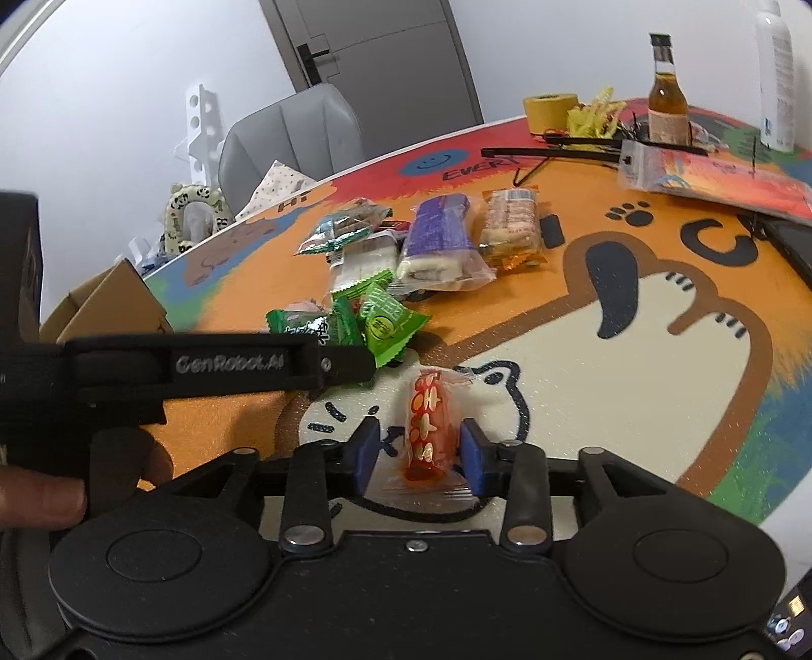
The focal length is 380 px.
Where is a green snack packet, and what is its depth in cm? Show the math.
Location: (390, 324)
Edge pixels: (359, 315), (406, 343)
Span in the image = sqrt((406 - 359)^2 + (343 - 315)^2) = 55 px
Physical span: about 3.2 cm
Distance = focal length * physical span / span in the image = 380 * 3.2 / 55 = 22.1 cm
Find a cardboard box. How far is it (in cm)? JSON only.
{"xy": [114, 303], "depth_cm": 26.3}
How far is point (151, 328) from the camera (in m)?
0.303
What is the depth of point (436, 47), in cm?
156.6
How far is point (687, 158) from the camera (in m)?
0.269
